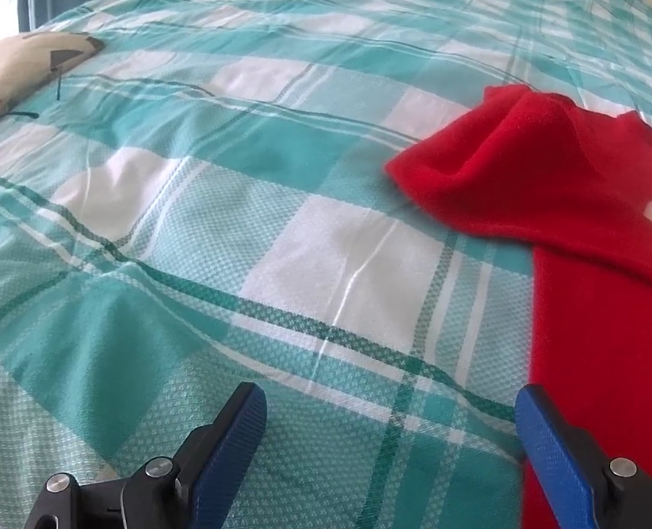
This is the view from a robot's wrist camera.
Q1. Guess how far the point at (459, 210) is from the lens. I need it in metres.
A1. 0.193 meters.

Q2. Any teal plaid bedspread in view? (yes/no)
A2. Yes.

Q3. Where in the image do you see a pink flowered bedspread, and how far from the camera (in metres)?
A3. Not visible.

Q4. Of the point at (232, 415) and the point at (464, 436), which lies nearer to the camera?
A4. The point at (232, 415).

